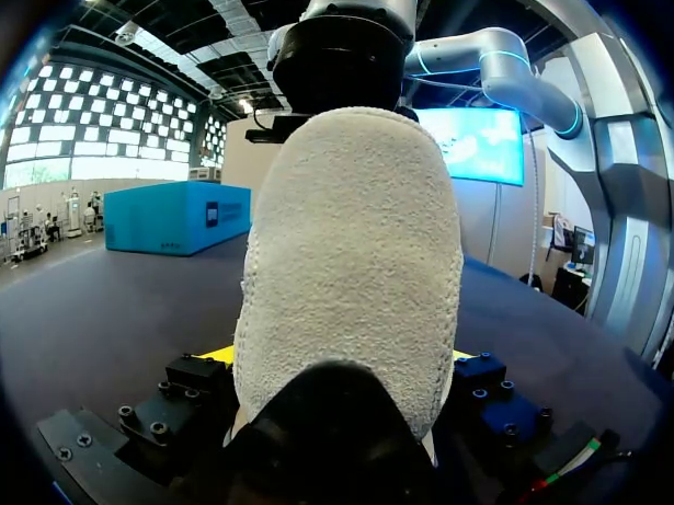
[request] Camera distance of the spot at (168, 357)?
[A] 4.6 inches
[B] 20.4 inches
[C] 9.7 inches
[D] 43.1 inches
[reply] A
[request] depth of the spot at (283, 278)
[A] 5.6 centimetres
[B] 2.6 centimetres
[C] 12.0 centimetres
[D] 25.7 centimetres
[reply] A
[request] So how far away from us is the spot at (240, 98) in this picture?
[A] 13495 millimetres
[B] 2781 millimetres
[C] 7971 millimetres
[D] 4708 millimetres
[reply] D
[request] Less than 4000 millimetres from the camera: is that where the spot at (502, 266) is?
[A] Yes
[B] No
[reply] A
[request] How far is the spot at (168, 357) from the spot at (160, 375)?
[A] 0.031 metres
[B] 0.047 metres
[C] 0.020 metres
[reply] C
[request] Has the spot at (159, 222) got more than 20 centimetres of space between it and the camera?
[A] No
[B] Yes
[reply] B
